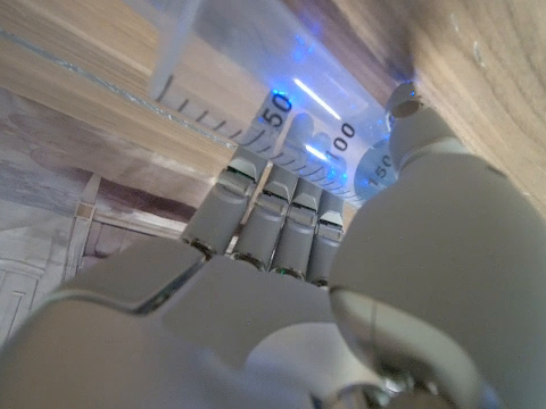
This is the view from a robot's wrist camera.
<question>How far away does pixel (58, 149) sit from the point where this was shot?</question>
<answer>By my estimate, pixel (58, 149) is 46.7 cm from the camera.</answer>
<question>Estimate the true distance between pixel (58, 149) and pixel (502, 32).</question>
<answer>The distance of pixel (58, 149) from pixel (502, 32) is about 57.0 cm.</answer>
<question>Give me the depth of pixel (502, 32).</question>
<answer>The distance from the camera to pixel (502, 32) is 8.2 cm.</answer>
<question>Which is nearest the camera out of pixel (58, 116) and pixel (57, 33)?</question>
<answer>Comparing pixel (58, 116) and pixel (57, 33), the smaller distance from the camera belongs to pixel (57, 33).</answer>
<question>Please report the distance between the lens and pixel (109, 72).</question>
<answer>Pixel (109, 72) is at a depth of 24.6 cm.</answer>
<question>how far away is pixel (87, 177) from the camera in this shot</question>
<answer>Pixel (87, 177) has a depth from the camera of 47.1 cm.</answer>
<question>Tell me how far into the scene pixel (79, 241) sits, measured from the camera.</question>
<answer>The distance between the lens and pixel (79, 241) is 46.6 cm.</answer>
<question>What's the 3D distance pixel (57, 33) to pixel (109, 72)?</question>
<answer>The vector from pixel (57, 33) to pixel (109, 72) has a length of 3.7 cm.</answer>
